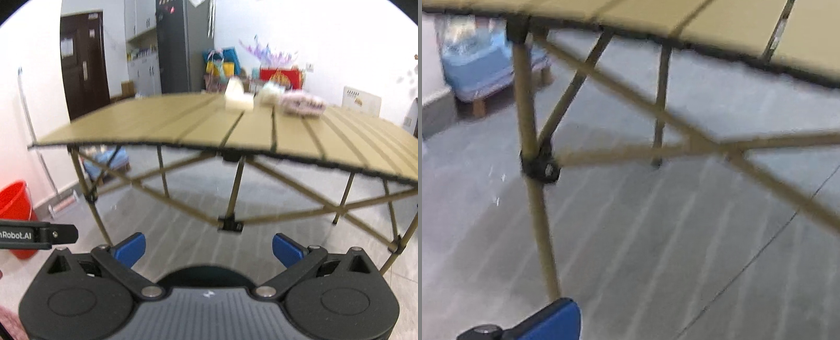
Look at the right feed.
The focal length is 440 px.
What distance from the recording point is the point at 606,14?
287 mm

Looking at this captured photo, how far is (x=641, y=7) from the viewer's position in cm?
30.0

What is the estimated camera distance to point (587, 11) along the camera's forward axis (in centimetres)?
29.1

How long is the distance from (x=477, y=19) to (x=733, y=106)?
0.929 meters

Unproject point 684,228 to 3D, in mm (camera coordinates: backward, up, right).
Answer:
(-811, -108, 100)

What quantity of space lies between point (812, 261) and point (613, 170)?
0.452m

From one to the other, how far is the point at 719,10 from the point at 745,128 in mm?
804

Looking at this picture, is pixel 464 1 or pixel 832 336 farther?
pixel 832 336

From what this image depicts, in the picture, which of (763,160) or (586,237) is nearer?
(586,237)

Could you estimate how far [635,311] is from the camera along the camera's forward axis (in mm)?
671

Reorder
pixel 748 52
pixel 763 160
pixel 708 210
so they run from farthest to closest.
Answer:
1. pixel 763 160
2. pixel 708 210
3. pixel 748 52

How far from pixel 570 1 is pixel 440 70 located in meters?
0.816

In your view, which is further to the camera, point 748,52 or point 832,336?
point 832,336

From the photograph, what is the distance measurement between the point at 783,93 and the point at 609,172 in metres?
0.614

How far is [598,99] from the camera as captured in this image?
1.177 metres

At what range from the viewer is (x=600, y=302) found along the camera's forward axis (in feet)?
2.254

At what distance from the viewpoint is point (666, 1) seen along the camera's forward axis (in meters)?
0.316

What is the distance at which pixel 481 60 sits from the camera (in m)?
1.047

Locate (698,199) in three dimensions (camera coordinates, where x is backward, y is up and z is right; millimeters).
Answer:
(-874, -58, 135)

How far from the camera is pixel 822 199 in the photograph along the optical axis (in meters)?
0.872

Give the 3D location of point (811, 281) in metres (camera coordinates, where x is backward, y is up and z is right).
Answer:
(-0.707, -0.195, 0.313)

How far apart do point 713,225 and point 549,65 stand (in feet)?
2.586

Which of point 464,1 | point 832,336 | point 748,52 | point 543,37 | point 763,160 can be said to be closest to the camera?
point 748,52
